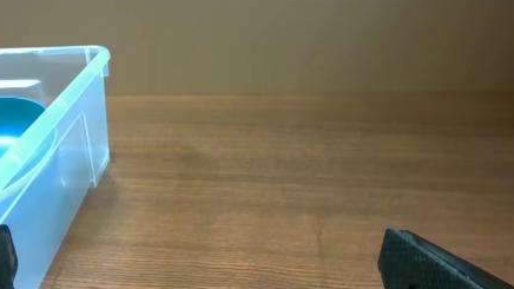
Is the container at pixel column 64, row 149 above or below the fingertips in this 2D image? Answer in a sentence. In the 2D image, the container at pixel column 64, row 149 is above the fingertips.
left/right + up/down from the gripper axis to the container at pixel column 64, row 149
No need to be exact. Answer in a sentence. It's 12 cm to the left and 10 cm down in the gripper's frame.
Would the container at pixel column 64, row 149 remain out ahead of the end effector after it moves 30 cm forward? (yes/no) no
